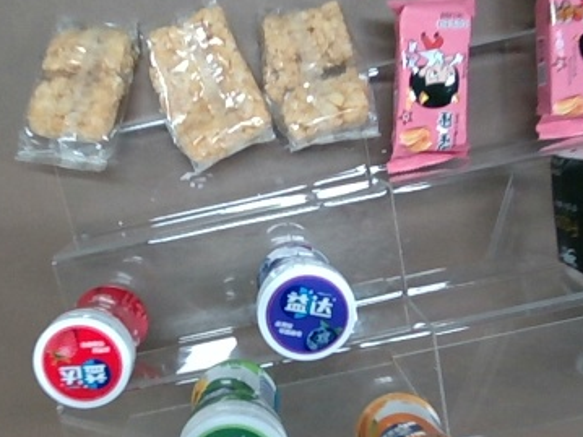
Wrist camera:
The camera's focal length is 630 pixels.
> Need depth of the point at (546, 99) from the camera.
Roughly 45.9 cm
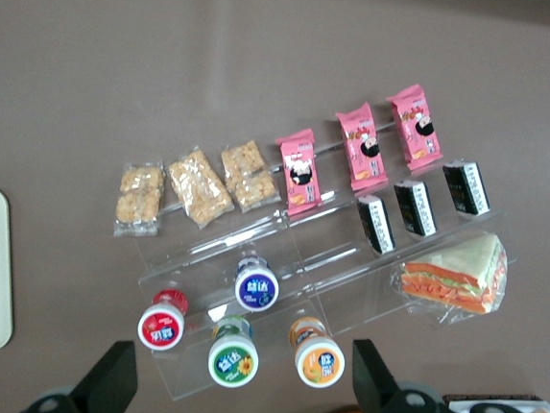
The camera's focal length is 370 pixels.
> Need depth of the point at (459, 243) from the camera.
Roughly 48.6 cm
